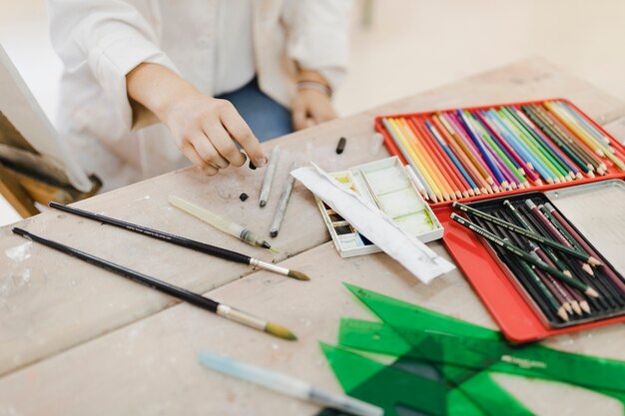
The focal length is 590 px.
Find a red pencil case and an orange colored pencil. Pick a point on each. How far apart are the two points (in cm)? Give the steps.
Red pencil case: pixel (481, 256), depth ≈ 58.4 cm
Orange colored pencil: pixel (427, 161), depth ≈ 68.0 cm
Gap across the image ≈ 10.8 cm
Depth gap = 68.0 - 58.4 = 9.6 cm
Straight-line distance = √(gap across the image² + depth gap²) = √(10.8² + 9.6²) = 14.4 cm
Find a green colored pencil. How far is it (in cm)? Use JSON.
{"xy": [524, 255], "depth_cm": 56.6}
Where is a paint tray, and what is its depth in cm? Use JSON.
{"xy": [388, 201], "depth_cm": 63.6}
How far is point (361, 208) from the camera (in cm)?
61.1
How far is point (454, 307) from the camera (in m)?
0.548
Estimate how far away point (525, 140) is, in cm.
71.6
